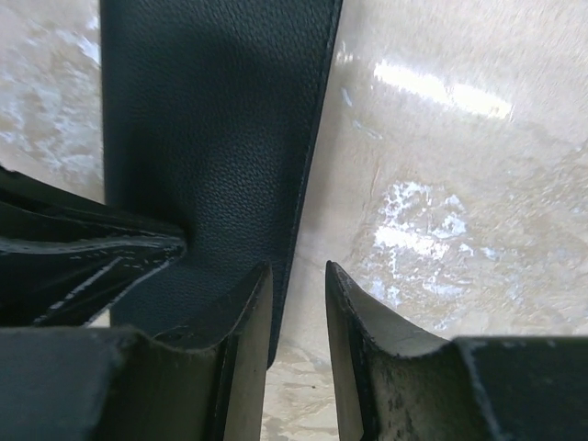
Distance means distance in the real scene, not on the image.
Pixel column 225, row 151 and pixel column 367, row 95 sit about 2.9in from each other.
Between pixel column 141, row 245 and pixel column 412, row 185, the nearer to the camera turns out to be pixel column 141, row 245.
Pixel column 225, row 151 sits 6.9in from the camera.
